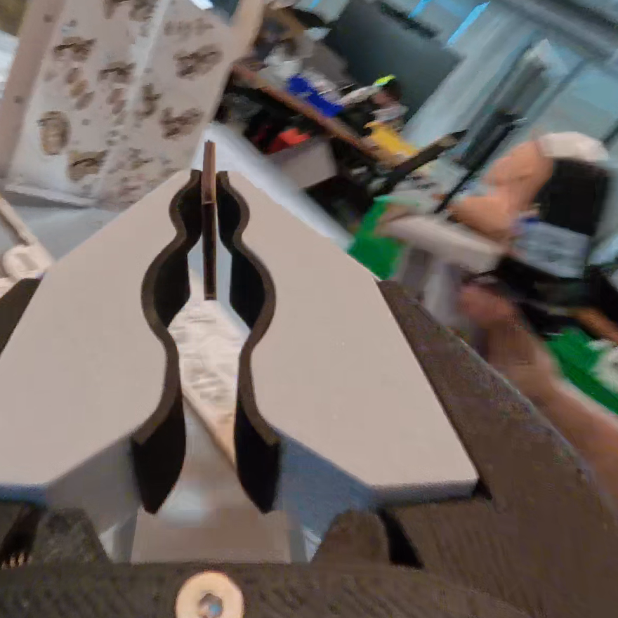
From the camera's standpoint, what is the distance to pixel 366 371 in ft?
0.27

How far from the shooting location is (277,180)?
842 millimetres

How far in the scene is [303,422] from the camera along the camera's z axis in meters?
0.07

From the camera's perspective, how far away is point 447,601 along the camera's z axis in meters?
0.06

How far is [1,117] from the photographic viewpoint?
290 millimetres

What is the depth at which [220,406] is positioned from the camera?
11.98 inches

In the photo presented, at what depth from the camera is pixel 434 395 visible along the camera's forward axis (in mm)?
81

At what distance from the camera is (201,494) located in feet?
0.82

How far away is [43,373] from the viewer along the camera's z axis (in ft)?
0.24
